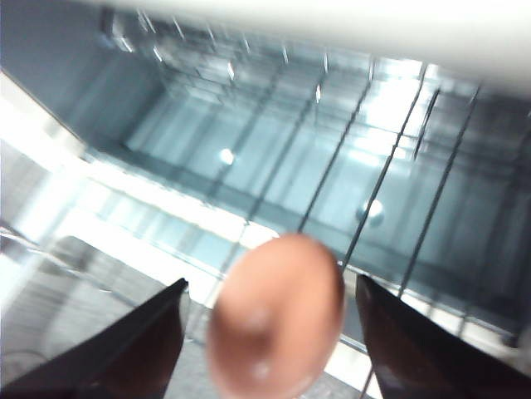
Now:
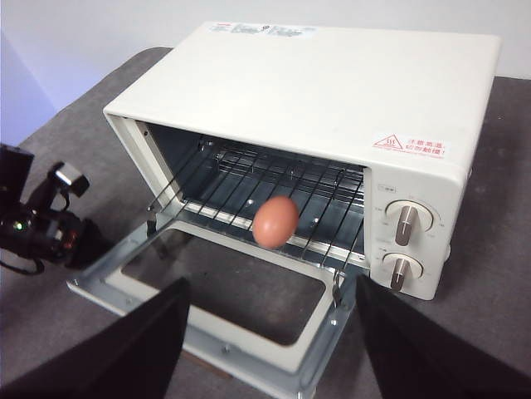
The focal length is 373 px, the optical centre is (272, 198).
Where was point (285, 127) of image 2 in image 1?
out of view
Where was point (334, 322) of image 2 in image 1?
out of view
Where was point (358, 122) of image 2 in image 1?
out of view
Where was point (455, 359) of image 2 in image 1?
on the gripper
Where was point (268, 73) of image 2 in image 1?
out of view
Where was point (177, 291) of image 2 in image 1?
on the gripper
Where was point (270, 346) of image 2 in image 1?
out of view
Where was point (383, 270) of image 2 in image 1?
out of view
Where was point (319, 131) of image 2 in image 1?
out of view
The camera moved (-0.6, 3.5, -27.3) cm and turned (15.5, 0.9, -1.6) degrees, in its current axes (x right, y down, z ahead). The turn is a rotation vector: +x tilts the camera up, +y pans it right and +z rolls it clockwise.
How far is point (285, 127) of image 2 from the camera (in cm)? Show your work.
Same point in image 1: out of view, so can't triangulate
Depth ≈ 32.4 cm
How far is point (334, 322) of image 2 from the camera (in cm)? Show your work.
Same point in image 1: out of view, so can't triangulate
Depth ≈ 40.8 cm
